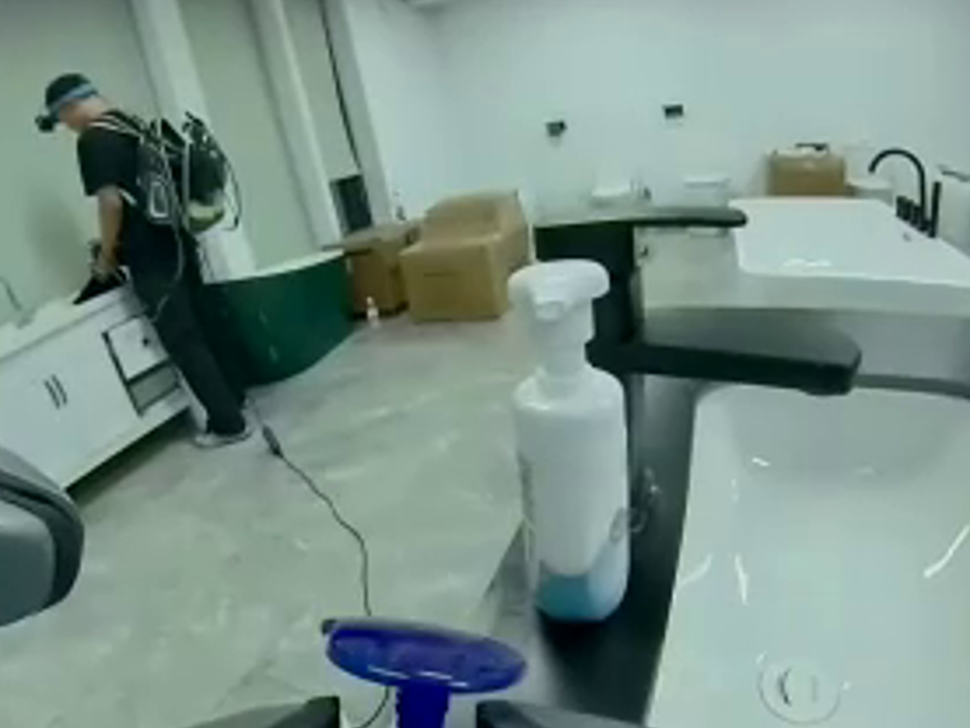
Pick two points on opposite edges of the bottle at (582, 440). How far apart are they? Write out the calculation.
Physical size ≈ 4.5 cm
Edges: (516, 445), (624, 438)
Size in pixels = √((624 − 516)² + (445 − 438)²) = 108 px
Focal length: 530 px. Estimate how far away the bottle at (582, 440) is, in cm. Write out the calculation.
Distance from the camera = focal length × physical size / size in pixels = 530 × 4.5 / 108 = 22.1 cm
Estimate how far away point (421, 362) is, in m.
2.81
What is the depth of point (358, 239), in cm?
333.3
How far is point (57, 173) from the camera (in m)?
2.31
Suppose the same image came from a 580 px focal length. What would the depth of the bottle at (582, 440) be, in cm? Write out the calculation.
Distance from the camera = focal length × physical size / size in pixels = 580 × 4.5 / 108 = 24.2 cm
